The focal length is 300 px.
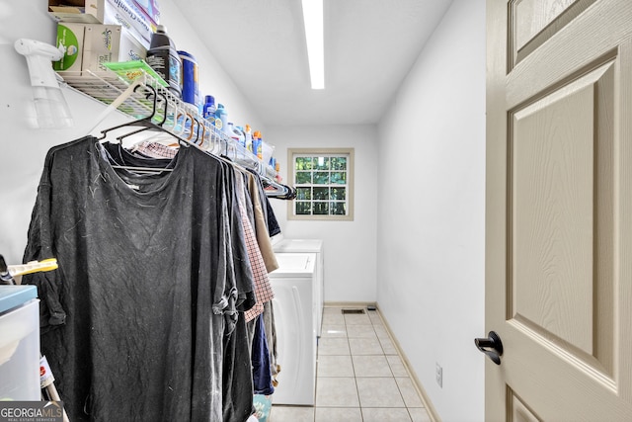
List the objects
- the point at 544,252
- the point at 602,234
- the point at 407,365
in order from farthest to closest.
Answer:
1. the point at 407,365
2. the point at 544,252
3. the point at 602,234

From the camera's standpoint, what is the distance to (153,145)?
1.32 metres

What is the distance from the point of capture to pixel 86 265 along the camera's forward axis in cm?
87

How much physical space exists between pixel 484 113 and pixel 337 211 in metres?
3.25

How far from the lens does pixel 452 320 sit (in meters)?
1.76

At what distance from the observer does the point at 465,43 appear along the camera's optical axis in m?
1.63

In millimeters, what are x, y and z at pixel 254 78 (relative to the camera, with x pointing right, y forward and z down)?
(-588, 2863, -1260)

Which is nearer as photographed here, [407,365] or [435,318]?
[435,318]

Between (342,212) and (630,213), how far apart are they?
4071 mm

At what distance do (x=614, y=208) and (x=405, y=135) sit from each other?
248cm

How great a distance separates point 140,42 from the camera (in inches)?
41.4

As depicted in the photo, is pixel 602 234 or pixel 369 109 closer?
pixel 602 234

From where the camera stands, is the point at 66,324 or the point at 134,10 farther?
the point at 134,10

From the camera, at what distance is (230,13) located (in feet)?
6.18

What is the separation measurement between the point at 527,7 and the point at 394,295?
2.89 metres

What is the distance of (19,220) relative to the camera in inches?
34.8

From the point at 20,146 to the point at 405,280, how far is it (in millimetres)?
2736

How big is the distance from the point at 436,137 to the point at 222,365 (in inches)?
73.6

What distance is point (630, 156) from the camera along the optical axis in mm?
528

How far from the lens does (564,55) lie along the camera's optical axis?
26.1 inches

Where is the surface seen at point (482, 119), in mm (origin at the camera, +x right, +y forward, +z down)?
(798, 1442, -441)

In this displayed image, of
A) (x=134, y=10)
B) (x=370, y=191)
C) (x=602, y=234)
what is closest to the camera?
(x=602, y=234)

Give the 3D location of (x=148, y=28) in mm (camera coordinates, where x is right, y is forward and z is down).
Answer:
(-631, 1133, -688)
